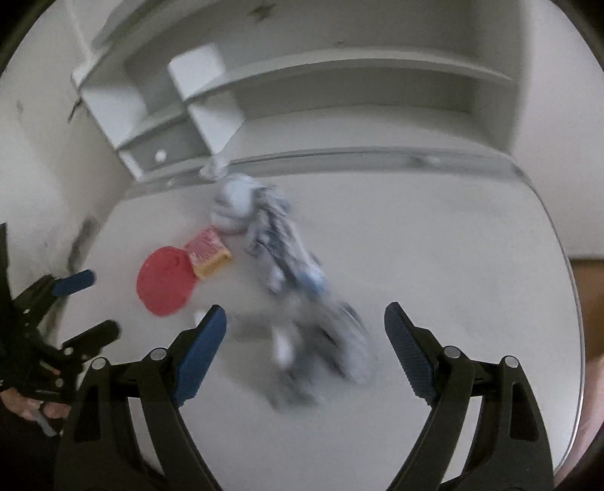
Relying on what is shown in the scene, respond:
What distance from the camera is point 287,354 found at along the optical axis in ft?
0.458

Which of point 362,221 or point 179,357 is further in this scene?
point 362,221

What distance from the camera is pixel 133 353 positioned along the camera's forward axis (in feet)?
0.611

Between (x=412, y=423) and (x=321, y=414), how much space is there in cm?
6.5

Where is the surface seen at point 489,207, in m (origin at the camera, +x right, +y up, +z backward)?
(0.202, 0.041, -0.190)

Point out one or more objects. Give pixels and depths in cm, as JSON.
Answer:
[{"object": "white table", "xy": [434, 246], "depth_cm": 18.4}]

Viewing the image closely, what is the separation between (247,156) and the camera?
34.0 centimetres

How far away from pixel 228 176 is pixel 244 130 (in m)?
0.242

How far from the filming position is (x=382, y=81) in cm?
31.9

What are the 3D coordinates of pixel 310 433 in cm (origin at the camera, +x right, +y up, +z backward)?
(0.5, -13.3, -12.4)

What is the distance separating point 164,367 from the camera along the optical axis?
6.4cm

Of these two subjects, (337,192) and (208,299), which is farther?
(337,192)

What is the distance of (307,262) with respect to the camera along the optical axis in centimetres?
18.9

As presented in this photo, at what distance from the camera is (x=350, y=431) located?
0.119 m

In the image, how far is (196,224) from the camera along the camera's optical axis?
0.902 ft

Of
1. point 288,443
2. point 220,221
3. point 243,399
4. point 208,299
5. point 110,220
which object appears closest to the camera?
point 288,443

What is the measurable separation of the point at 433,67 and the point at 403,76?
0.152m

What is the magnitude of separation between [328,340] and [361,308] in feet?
0.177
